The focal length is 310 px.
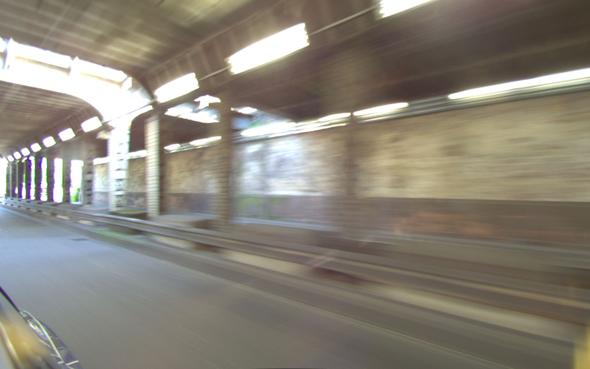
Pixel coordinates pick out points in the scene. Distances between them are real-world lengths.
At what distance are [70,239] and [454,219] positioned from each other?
37.9 ft

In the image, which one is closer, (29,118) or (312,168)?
(312,168)

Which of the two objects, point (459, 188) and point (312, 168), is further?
point (312, 168)

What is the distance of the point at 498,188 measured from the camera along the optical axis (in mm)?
8695

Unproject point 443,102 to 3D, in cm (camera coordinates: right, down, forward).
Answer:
(474, -242, 948)

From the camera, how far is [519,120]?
841cm

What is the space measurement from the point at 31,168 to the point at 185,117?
54.1ft

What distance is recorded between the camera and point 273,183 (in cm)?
1446

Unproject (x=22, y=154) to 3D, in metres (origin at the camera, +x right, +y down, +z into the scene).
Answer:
(-20.24, -2.15, 23.18)

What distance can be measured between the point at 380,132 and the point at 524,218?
4.93 meters

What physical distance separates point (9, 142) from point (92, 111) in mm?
16631

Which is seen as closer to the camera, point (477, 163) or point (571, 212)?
point (571, 212)

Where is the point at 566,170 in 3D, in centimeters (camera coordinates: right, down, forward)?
(697, -31, 775)

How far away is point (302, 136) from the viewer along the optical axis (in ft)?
43.8

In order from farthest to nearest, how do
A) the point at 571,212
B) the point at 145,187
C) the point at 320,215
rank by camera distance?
the point at 145,187, the point at 320,215, the point at 571,212

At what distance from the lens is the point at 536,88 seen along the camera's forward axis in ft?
26.3

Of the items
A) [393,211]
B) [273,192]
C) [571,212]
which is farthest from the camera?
[273,192]

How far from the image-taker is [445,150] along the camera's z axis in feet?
31.5

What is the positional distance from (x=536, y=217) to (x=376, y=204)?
176 inches

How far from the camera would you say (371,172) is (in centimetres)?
1127

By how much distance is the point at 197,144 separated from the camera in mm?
18408

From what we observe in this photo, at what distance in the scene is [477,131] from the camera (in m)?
9.04

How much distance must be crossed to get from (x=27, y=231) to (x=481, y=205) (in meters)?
14.9
